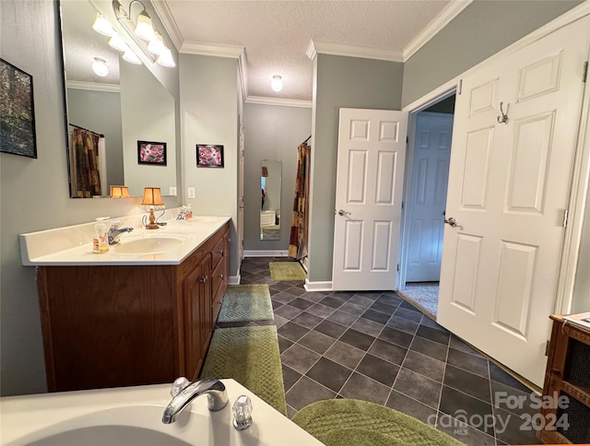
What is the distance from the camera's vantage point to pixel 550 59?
4.33 ft

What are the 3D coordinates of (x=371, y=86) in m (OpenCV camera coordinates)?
(0.87, -1.54, 2.67)

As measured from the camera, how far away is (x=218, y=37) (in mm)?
2463

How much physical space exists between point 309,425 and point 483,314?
145 cm

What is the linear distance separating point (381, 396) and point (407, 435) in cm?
22

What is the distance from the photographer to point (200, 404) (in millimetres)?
710

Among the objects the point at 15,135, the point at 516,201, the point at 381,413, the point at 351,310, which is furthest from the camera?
the point at 351,310

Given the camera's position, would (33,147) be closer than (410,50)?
Yes

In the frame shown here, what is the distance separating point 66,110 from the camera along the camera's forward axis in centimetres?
112

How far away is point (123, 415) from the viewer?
0.70m

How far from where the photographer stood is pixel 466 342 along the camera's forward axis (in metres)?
1.87

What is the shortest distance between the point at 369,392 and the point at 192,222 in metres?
1.93

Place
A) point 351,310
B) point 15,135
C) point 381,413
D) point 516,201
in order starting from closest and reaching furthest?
point 15,135, point 381,413, point 516,201, point 351,310

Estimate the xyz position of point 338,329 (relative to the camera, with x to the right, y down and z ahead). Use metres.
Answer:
(0.37, 0.91, 2.02)

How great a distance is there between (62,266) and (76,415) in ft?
1.88

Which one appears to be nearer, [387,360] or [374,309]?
[387,360]

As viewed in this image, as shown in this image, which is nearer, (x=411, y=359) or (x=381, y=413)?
(x=381, y=413)

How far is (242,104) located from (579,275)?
13.4 feet

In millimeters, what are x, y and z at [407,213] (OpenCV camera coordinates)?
(1332, -114, 2795)

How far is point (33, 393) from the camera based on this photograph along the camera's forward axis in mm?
1006

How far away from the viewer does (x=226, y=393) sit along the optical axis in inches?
28.5

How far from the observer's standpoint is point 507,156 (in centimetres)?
156

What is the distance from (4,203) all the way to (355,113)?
2658mm
